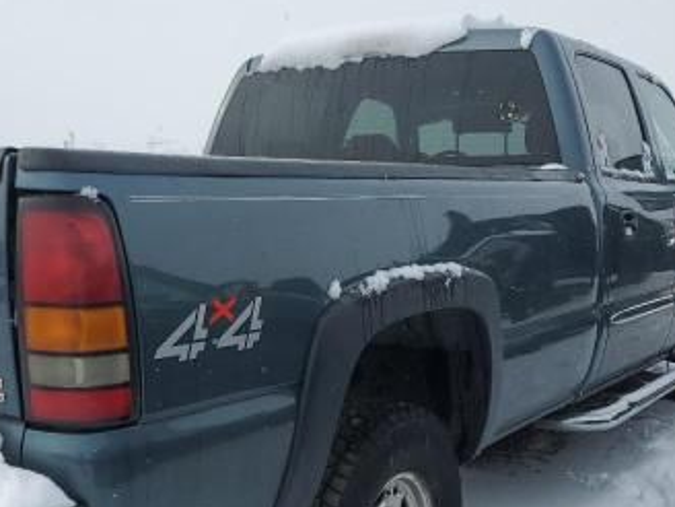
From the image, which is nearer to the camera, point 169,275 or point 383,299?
point 169,275

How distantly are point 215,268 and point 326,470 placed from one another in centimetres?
72

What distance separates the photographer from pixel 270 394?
2001 millimetres

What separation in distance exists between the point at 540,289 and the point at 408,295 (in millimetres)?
921

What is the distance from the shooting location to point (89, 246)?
1635 mm

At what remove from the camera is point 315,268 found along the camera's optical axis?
2144mm

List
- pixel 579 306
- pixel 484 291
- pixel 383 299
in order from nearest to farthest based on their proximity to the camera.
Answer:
pixel 383 299
pixel 484 291
pixel 579 306

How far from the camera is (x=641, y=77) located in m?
4.92

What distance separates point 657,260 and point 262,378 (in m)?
2.86

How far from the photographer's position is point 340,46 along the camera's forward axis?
13.7 feet

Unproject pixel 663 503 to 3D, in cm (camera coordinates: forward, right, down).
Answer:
(409, 140, 108)

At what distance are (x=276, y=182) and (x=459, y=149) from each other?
6.12 ft

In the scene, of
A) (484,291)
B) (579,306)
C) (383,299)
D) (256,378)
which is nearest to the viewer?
(256,378)

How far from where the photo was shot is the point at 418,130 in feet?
12.7

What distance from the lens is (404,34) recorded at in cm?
405

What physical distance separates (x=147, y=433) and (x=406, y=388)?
54.2 inches

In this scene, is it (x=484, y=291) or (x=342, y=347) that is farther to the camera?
(x=484, y=291)

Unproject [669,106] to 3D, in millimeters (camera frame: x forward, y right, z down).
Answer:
(5350, 1767, -774)

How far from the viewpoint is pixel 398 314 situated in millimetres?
2393

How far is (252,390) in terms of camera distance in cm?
195

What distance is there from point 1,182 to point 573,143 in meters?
2.58

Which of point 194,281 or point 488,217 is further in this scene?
point 488,217

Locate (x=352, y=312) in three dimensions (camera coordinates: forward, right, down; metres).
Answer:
(2.22, 0.04, 0.14)
